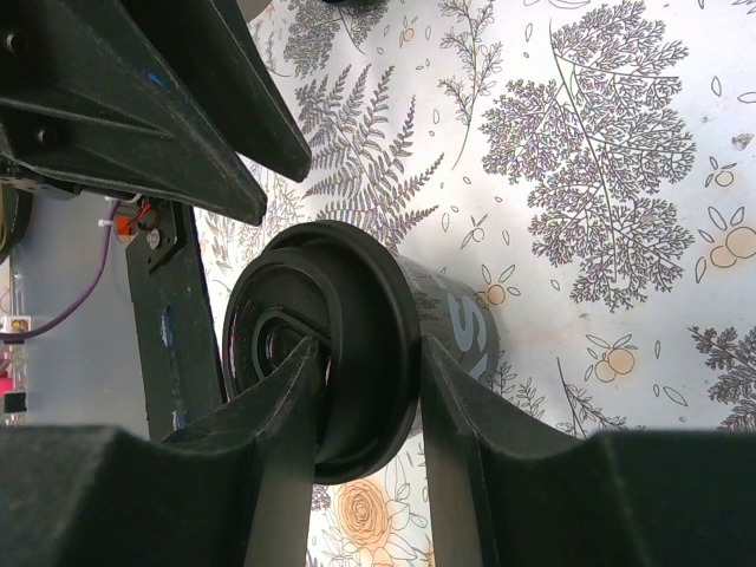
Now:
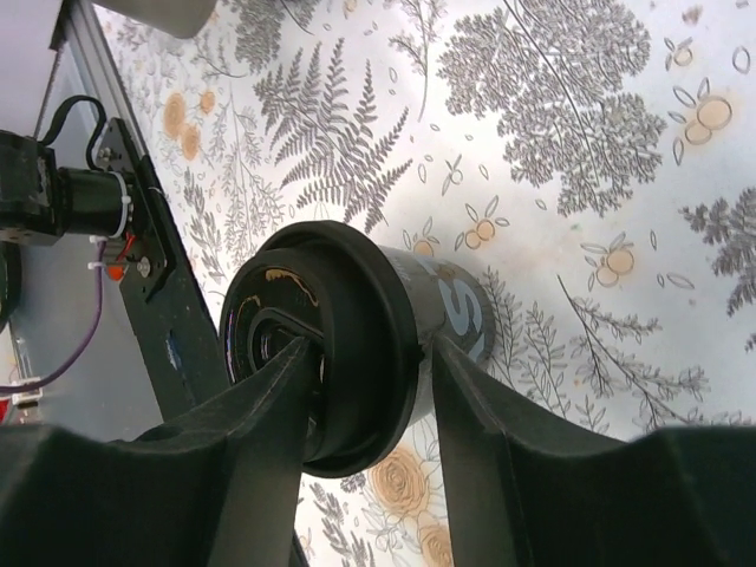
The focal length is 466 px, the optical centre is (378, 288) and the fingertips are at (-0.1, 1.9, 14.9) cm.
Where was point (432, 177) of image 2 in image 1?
[455, 229]
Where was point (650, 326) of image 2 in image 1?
[636, 431]
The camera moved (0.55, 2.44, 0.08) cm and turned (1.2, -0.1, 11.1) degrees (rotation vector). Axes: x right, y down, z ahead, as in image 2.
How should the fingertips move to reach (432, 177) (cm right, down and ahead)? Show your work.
Same point in image 1: (455, 229)
Lens distortion: small
With the camera's turn undone = (455, 229) rotated by (-1.2, 0.1, -11.1) degrees = (444, 225)
Disparity in y = 225 - 177 = 48 px
Pixels from centre = 225 - 288 = -63 px
Depth = (focal length × move down - pixels from centre × move ahead) / disparity = (466 × 2.44 - (-63) × 0.08) / 48 = (1137.04 - (-5.04)) / 48 = 1142.08 / 48 = 23.8 cm
Right of the camera = (x - centre x) × depth / focal length = (432 - 378) × 23.8 / 466 = 2.8 cm
Down from the camera = (y - centre y) × depth / focal length = (177 - 288) × 23.8 / 466 = -5.7 cm
Offset = (right, down, depth) - fingertips = (2.8, -5.7, 23.8) - (-0.1, 1.9, 14.9) = (2.9, -7.6, 8.9) cm
If I closed now, would that point be between the fingertips? no
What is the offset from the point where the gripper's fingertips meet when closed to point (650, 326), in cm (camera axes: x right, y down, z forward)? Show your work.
Same point in image 1: (636, 431)
Lens distortion: small
With the camera's turn undone = (636, 431) rotated by (-1.2, 0.1, -11.1) degrees = (662, 389)
Disparity in y = 389 - 326 = 63 px
Pixels from centre = 389 - 288 = 101 px
Depth = (focal length × move down - pixels from centre × move ahead) / disparity = (466 × 2.44 - 101 × 0.08) / 63 = (1137.04 - 8.08) / 63 = 1128.96 / 63 = 17.9 cm
Right of the camera ≈ 10.6 cm
Down from the camera ≈ 1.5 cm
Offset = (right, down, depth) - fingertips = (10.6, 1.5, 17.9) - (-0.1, 1.9, 14.9) = (10.7, -0.4, 3.0) cm
If I closed now, would that point be between the fingertips? no
